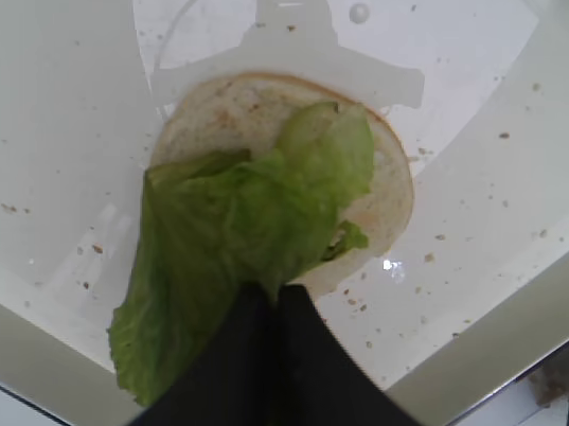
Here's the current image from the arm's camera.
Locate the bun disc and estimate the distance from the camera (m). (389, 194), 0.17 m
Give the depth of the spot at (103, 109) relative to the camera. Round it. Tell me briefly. From the lens, the spot at (103, 109) is about 0.17 m away.
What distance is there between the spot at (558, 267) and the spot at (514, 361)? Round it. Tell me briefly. The spot at (558, 267) and the spot at (514, 361) are 0.04 m apart.
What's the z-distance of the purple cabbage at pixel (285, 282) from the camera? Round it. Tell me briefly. This image doesn't seem to have a purple cabbage in it.
